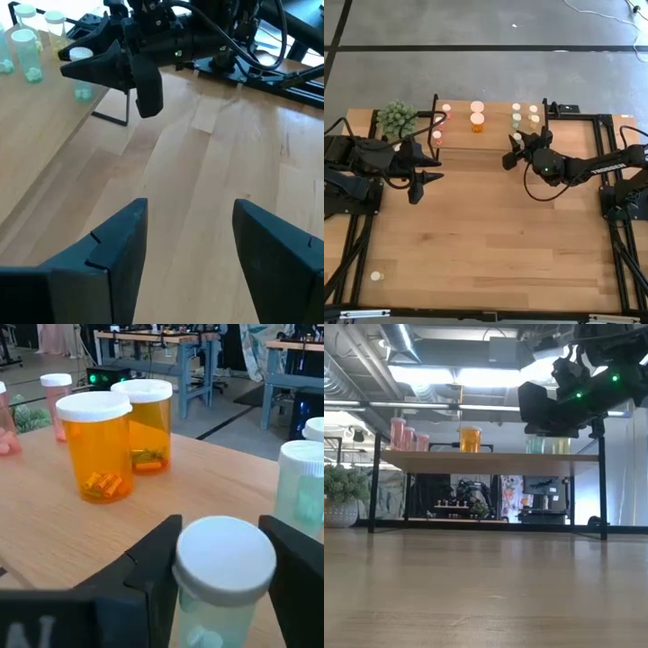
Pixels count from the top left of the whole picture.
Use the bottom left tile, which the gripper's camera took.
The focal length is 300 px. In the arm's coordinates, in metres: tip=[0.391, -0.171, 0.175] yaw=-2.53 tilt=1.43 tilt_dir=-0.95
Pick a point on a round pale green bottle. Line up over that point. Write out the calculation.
Round pale green bottle: at (224, 582)
Where the gripper would land: (222, 605)
Offset right in the picture ~ -0.002 m
Offset up in the picture ~ -0.033 m (measured in the arm's xy plane; from this camera angle, the point appears above the landing spot)
Picture right, in the arm's axes = (cos(yaw), sin(yaw)) = (cos(-2.53), sin(-2.53)) = (-0.819, -0.574)
Picture up, in the arm's axes = (-sin(yaw), cos(yaw)) = (0.574, -0.819)
Move = offset right * picture right + offset up * picture up = -0.002 * (-0.819, -0.574) + (-0.033) * (0.574, -0.819) = (-0.017, 0.028) m
Goal = tip + move = (0.391, -0.171) + (-0.017, 0.028) = (0.374, -0.143) m
Length of the move = sqrt((-0.017)**2 + 0.028**2) = 0.033 m
Lined up before moving (within 0.02 m)? 0.033 >= 0.02, so no
